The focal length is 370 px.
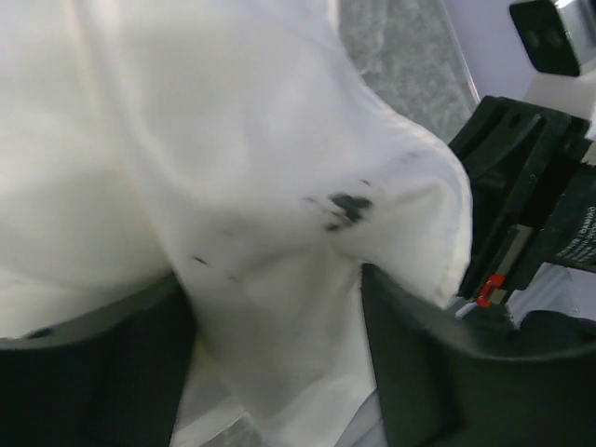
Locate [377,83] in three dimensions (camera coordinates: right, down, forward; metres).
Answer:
(0.104, -0.183, 0.466)

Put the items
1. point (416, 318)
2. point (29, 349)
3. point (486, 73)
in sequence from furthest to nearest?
point (486, 73) → point (416, 318) → point (29, 349)

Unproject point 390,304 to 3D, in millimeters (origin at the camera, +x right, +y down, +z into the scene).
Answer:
(26, 22, 101)

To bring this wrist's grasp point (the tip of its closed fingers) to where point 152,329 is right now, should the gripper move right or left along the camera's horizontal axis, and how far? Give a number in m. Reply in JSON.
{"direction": "left", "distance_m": 0.032}

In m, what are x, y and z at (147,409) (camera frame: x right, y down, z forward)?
(-0.039, 0.047, 0.093)

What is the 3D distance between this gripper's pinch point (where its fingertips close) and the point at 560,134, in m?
0.136

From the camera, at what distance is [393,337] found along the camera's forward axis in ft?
0.318

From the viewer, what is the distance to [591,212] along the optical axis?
0.571 feet

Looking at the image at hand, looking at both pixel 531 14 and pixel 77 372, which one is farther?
pixel 531 14

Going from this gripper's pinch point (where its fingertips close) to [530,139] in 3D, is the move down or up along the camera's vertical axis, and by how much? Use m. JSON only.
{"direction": "up", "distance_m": 0.057}

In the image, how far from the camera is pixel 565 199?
16.2 cm

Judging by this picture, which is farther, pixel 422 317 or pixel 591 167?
pixel 591 167

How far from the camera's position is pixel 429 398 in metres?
0.070

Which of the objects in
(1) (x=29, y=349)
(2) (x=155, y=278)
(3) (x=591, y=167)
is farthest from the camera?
(3) (x=591, y=167)

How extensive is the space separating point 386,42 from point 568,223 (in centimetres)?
40.0

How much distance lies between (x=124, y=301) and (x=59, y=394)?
0.040 metres

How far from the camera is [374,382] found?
120 millimetres

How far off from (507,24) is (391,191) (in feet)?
1.984

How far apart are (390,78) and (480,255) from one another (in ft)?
1.189

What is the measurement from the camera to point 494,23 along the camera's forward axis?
56.5 centimetres

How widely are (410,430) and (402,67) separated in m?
0.501

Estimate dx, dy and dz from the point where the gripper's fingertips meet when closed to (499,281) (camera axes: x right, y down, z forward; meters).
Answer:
(0.109, 0.011, 0.035)

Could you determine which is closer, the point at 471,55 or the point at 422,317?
the point at 422,317

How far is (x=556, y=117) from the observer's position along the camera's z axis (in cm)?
15.7

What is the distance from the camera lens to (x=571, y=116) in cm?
16.2

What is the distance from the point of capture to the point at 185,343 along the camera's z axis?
0.400 ft

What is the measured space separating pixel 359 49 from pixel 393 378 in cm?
45.1
